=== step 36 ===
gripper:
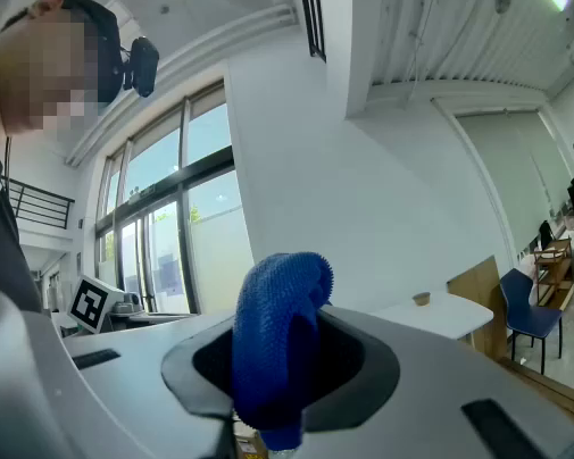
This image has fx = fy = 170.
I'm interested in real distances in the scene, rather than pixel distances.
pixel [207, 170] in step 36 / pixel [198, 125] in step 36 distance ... 1.02m
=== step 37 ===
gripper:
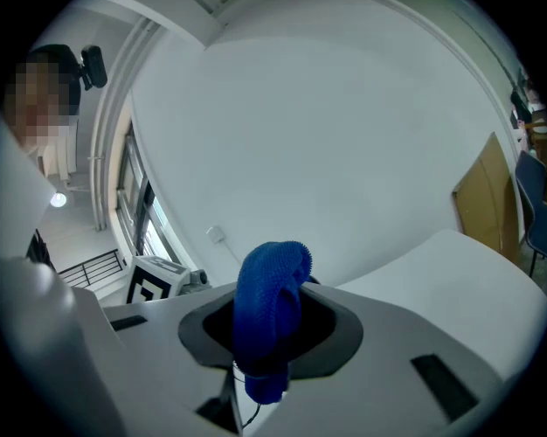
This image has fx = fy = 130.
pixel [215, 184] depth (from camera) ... 0.66m
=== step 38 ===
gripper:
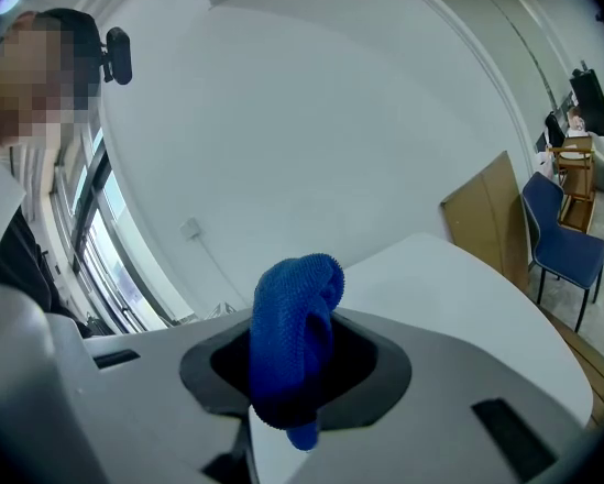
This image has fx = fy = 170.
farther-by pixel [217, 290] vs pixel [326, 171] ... 0.22m
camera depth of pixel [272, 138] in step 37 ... 0.51m
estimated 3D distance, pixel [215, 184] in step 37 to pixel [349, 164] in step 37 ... 0.64m
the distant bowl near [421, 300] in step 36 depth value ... 0.84m
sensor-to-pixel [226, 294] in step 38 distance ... 0.84m
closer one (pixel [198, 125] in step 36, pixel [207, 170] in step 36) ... pixel [207, 170] in step 36
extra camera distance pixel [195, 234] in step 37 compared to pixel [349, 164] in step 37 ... 0.37m
